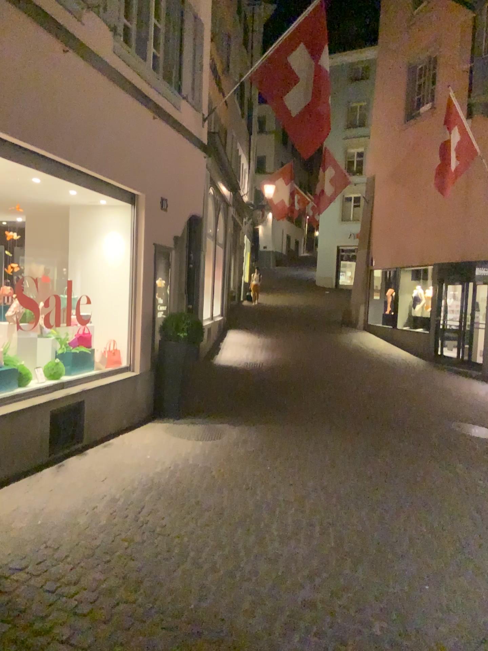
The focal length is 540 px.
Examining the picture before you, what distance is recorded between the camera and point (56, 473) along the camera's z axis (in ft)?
14.6

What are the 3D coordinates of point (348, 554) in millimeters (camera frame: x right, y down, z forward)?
(733, 1644, 3773)

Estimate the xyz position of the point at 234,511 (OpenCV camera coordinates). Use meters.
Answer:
(-0.07, 1.50, 4.22)

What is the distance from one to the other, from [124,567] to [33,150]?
317 centimetres

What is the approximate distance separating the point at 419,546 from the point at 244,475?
5.31 ft

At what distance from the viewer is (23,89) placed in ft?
13.7

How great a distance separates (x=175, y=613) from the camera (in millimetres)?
2783

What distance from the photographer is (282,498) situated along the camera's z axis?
15.0 feet

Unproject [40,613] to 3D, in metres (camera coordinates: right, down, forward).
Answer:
(-0.97, 1.42, 2.61)

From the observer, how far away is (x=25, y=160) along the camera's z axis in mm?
4293

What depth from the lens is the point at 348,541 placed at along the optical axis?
3.97 m

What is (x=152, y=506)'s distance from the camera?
4109 millimetres

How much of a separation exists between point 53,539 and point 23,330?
1.98 metres

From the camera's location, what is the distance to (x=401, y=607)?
322 cm

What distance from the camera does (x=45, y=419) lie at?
4.68m
